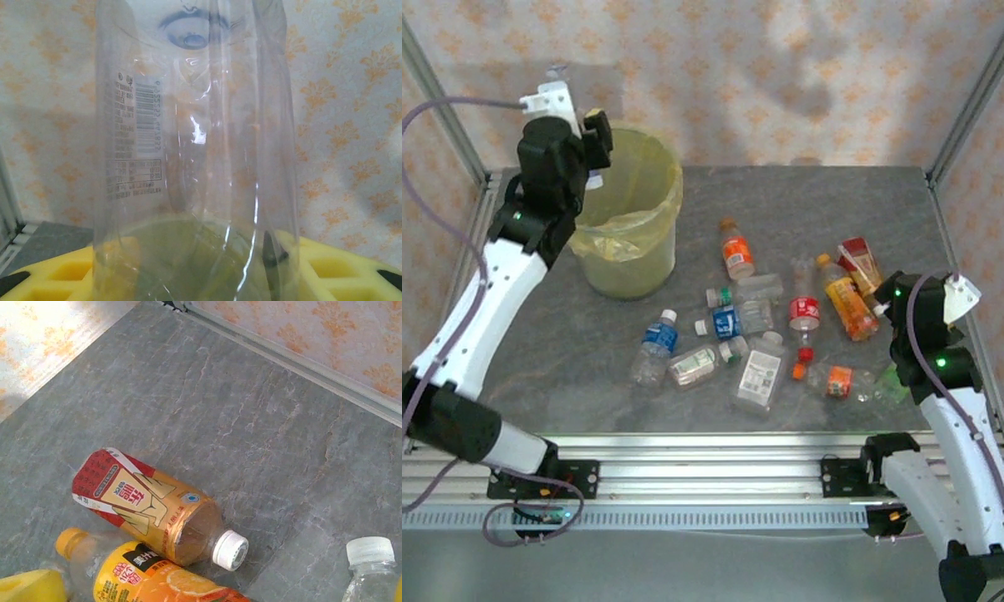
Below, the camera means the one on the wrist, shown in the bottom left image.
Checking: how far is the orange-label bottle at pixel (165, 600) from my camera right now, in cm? The camera is 24.6 cm from the orange-label bottle at pixel (165, 600).
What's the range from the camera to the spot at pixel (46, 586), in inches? The depth is 3.5 in.
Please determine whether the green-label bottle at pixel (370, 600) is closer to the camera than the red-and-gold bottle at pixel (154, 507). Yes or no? Yes
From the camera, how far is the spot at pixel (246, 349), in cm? I'd estimate 43.6 cm.
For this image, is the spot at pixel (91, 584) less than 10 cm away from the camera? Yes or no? No
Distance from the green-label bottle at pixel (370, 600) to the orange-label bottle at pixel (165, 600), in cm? They're about 14.3 cm apart.
